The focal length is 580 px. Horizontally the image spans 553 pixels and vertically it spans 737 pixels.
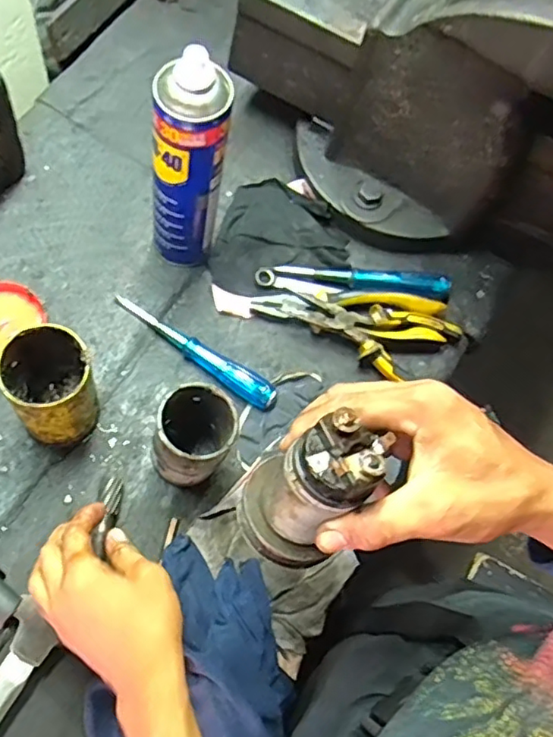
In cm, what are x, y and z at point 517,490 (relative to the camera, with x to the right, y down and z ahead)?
(12.3, 6.6, 32.1)

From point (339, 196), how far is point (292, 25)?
17.1cm

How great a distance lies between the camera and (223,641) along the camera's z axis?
488mm

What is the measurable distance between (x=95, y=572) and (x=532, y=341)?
1530 mm

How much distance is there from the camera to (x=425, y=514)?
30.9 cm

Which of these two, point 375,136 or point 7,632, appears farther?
point 375,136

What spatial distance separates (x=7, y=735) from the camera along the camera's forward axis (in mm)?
450

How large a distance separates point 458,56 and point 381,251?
0.207m

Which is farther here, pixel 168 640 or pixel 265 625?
pixel 265 625

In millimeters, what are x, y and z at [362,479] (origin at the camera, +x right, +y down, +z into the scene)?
(41, 57, 298)

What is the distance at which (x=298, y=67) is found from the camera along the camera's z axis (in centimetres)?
67.9

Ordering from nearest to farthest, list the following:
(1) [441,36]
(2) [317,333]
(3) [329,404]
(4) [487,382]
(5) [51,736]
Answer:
(3) [329,404], (5) [51,736], (1) [441,36], (2) [317,333], (4) [487,382]

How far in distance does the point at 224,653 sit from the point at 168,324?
1.092 ft

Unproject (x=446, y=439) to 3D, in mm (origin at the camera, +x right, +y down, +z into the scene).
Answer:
(87, 40, 322)

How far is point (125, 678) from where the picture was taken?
1.188 ft

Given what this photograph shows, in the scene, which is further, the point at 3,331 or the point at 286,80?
the point at 286,80

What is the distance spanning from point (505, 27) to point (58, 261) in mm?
451

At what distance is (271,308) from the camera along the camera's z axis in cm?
64.3

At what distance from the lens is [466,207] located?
67.6cm

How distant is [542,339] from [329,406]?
4.891ft

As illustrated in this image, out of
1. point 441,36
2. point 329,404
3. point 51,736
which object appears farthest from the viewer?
point 441,36

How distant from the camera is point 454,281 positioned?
0.720 metres

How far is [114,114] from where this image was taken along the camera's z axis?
739 millimetres
